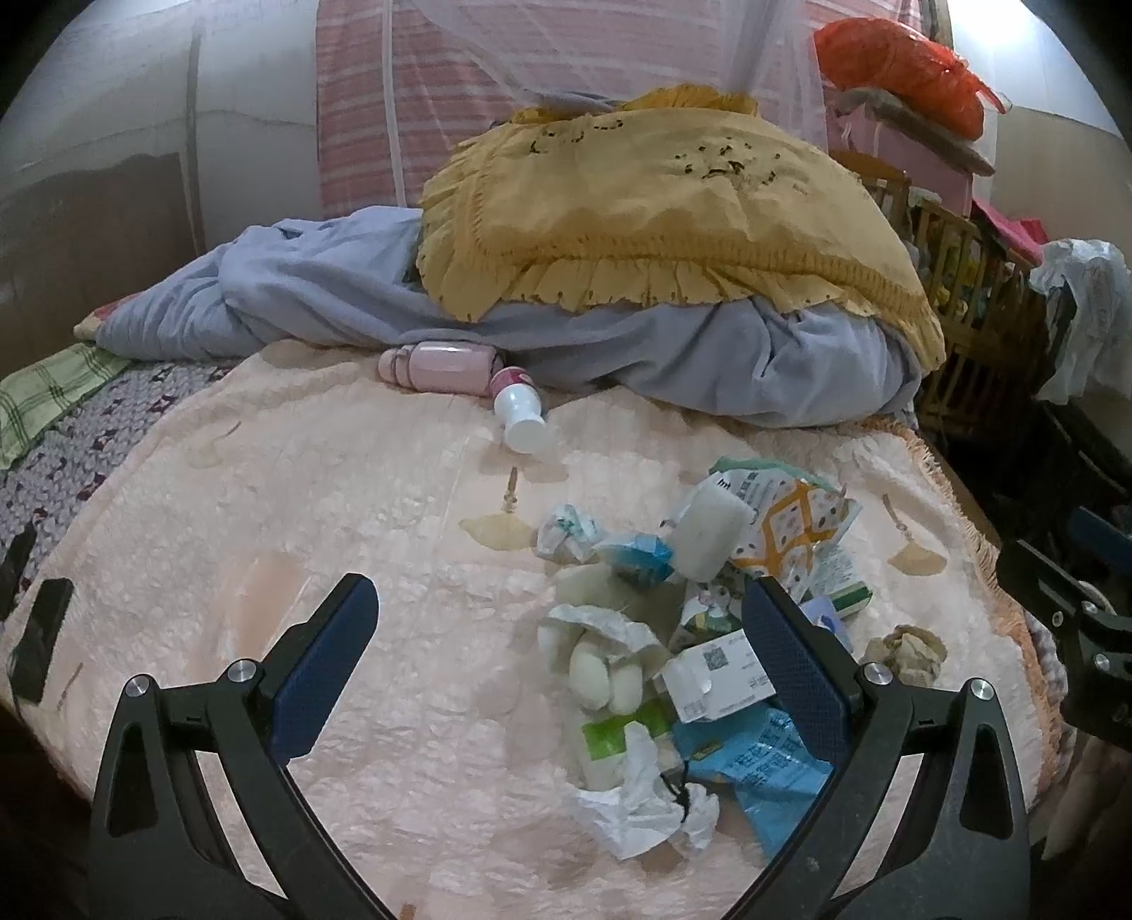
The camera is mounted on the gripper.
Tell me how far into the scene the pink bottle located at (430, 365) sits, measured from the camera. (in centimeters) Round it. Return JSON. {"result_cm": 50}
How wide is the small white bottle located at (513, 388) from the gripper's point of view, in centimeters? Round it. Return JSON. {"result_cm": 4}
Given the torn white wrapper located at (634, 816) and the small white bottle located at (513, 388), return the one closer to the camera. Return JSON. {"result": "torn white wrapper"}
